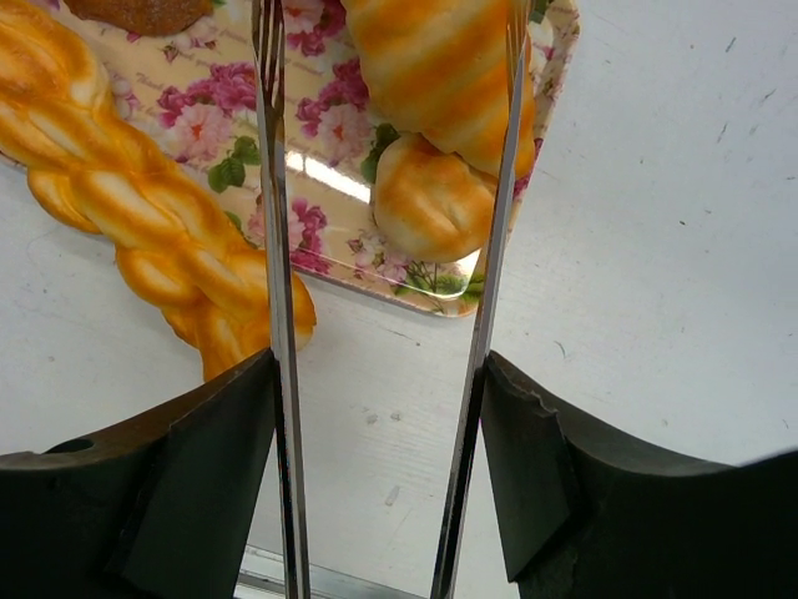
As seen in the photo, from the pastry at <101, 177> the gripper is off to the right.
From the camera's view, the hand is located, with respect to the tray at <183, 86>, on the right.
Sliding the tray at <183, 86> over to the pastry would move it in the image in this vertical direction: down.
